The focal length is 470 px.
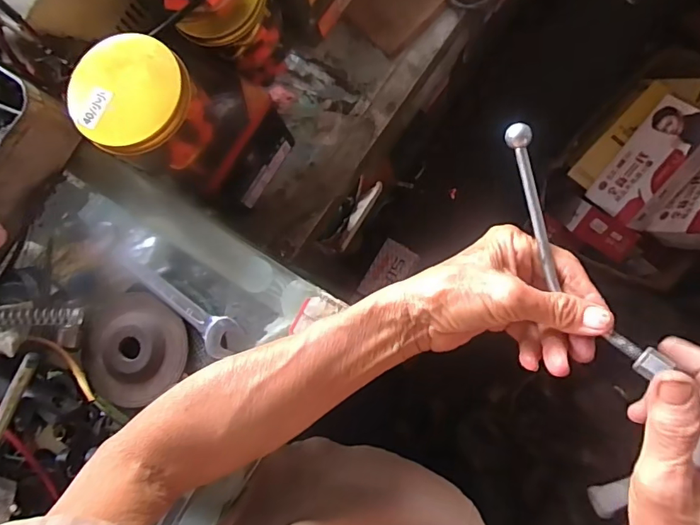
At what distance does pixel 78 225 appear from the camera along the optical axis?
1.311 feet

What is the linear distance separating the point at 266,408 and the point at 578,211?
84.6 cm

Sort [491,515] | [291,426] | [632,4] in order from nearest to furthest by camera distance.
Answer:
[291,426] → [491,515] → [632,4]

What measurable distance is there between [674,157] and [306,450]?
814 millimetres

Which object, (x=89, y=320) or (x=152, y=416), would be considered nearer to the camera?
(x=152, y=416)

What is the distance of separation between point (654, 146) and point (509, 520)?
2.717ft

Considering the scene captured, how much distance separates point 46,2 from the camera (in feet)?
1.095

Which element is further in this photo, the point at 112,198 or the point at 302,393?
the point at 112,198

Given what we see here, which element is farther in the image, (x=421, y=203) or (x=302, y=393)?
(x=421, y=203)

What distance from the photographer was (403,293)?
300 millimetres

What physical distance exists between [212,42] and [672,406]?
0.395 m

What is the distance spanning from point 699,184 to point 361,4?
0.767 metres

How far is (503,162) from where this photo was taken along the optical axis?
1.233 meters

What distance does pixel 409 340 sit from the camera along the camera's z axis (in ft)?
1.012

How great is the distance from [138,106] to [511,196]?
1111 millimetres

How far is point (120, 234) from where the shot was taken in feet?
1.263

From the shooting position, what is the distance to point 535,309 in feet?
0.910

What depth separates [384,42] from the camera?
0.476 metres

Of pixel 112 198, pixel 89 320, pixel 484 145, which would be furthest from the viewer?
pixel 484 145

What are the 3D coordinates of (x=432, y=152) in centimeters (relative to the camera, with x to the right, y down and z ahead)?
(20.1, -26.9, 115.2)

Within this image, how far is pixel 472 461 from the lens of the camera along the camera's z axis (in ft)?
3.694

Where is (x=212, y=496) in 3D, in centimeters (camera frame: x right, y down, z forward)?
(-10.2, 17.4, 35.4)

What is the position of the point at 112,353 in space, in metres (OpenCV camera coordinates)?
(-0.180, 0.069, 0.357)
